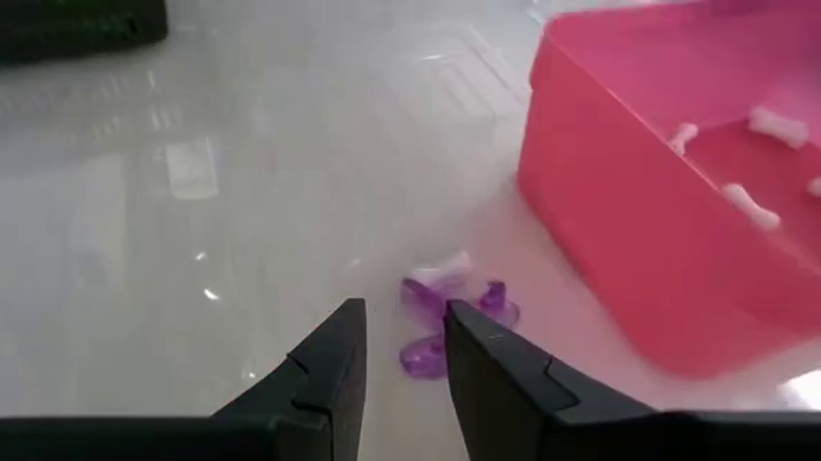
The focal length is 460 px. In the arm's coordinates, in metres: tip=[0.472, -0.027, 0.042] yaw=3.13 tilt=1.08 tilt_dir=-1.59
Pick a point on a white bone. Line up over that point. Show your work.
White bone: at (770, 124)
Going straight down, the gripper lands at: (403, 398)
Error right in the picture ≈ 0.192 m
Error up in the picture ≈ 0.140 m
Picture right, in the arm's axes = (cos(yaw), sin(yaw)) = (cos(3.13), sin(3.13)) = (-1.000, 0.012)
Picture up, in the arm's axes = (-sin(yaw), cos(yaw)) = (-0.012, -1.000)
Move = error right × picture right + error up × picture up = 0.192 × (-1.000, 0.012) + 0.140 × (-0.012, -1.000) = (-0.194, -0.138) m
New position = tip + move = (0.472, -0.027) + (-0.194, -0.138) = (0.278, -0.165) m
Distance to move = √((-0.194)² + (-0.138)²) = 0.238 m
Lined up to begin with (within 0.02 m)? 0.238 ≥ 0.02, so no
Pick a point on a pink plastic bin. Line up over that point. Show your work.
Pink plastic bin: at (704, 283)
Going straight down, the gripper lands at: (403, 398)
Error right in the picture ≈ 0.075 m
Error up in the picture ≈ 0.012 m
Picture right, in the arm's axes = (cos(yaw), sin(yaw)) = (cos(3.13), sin(3.13)) = (-1.000, 0.012)
Picture up, in the arm's axes = (-sin(yaw), cos(yaw)) = (-0.012, -1.000)
Move = error right × picture right + error up × picture up = 0.075 × (-1.000, 0.012) + 0.012 × (-0.012, -1.000) = (-0.075, -0.011) m
New position = tip + move = (0.472, -0.027) + (-0.075, -0.011) = (0.397, -0.038) m
Distance to move = √((-0.075)² + (-0.011)²) = 0.076 m
Lined up to begin with (within 0.02 m)? 0.076 ≥ 0.02, so no
